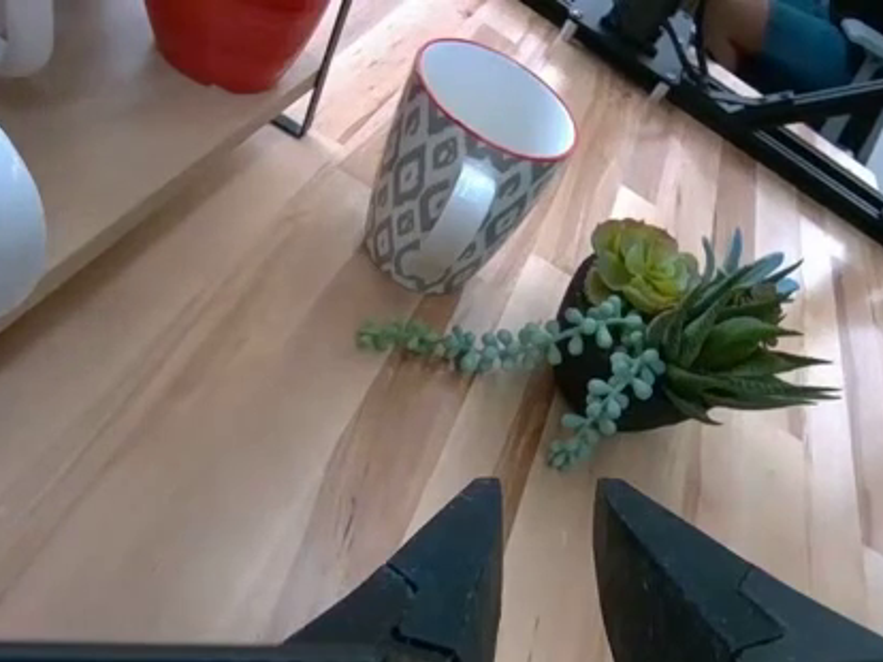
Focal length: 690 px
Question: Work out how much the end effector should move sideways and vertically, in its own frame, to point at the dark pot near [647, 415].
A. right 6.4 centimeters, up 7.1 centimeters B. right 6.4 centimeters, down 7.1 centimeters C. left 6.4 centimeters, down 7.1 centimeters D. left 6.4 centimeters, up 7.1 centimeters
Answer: B

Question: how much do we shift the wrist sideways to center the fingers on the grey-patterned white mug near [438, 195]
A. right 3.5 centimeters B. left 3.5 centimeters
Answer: B

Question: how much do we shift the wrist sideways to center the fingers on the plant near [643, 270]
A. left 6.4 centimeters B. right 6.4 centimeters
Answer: B

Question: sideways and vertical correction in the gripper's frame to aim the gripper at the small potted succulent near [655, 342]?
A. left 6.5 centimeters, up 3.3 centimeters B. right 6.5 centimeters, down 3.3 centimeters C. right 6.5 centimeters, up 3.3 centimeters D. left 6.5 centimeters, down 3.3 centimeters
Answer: B

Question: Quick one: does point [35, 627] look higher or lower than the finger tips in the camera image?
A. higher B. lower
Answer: B

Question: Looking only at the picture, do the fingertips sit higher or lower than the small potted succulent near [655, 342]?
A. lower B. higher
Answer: A

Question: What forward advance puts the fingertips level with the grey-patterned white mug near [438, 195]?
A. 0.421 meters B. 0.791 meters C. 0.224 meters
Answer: C

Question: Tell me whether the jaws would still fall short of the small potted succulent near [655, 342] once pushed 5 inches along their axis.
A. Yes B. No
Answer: A

